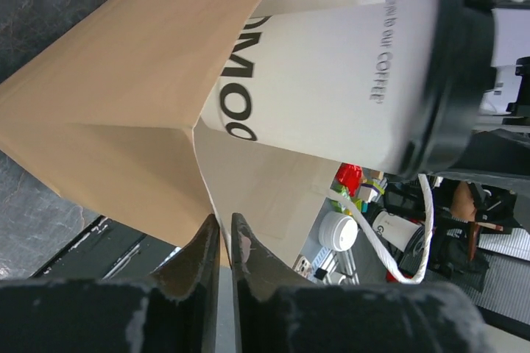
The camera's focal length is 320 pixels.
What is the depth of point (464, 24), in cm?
11.3
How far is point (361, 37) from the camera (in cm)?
12.6
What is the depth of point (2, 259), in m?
0.33
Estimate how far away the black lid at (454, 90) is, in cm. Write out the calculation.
Actual size ≈ 1.9 cm
Edge pixels: (425, 84), (482, 97)
Apparent size = √((482 - 425)² + (97 - 84)²) = 58 px
Depth = focal length × actual size / apparent size = 320 × 1.9 / 58 = 10.5 cm
